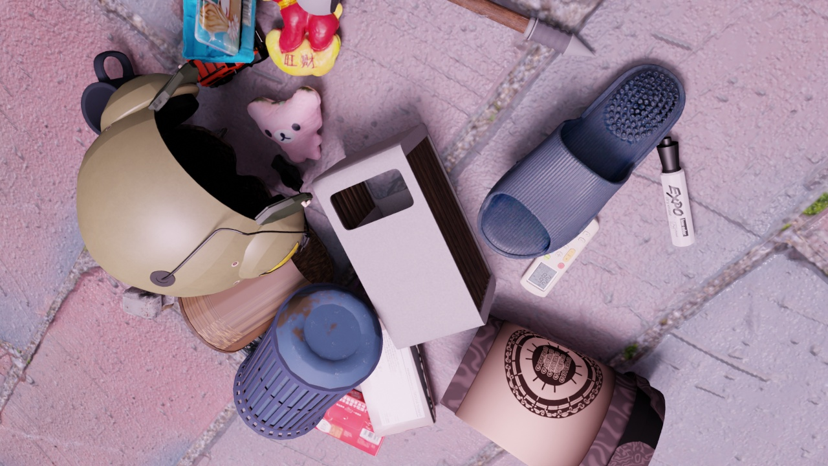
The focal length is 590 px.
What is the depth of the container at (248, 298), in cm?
79.4
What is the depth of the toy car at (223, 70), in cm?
72.4
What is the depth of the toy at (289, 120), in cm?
73.7
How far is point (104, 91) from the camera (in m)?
0.727
